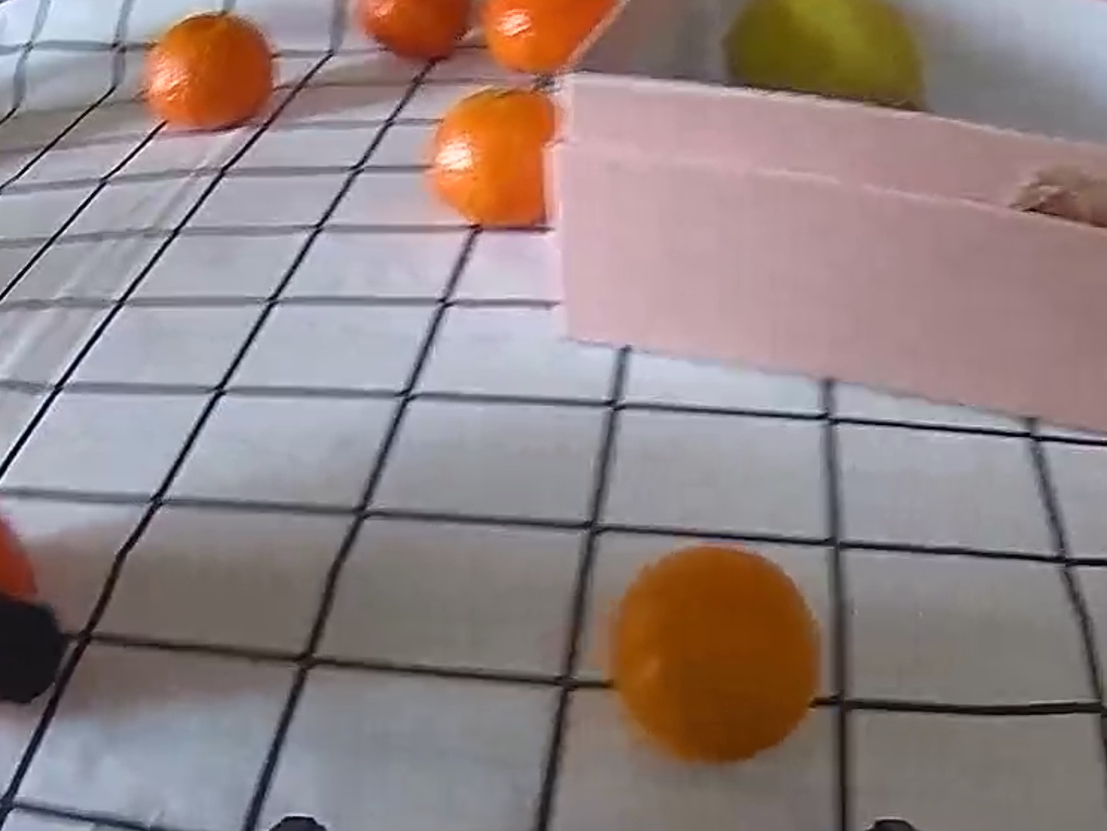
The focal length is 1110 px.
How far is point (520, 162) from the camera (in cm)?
28.3
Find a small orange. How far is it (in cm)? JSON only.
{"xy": [713, 642], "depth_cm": 16.4}
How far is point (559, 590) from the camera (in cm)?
20.8
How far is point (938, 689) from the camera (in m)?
0.189
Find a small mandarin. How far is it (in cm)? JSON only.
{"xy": [210, 66], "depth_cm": 34.7}
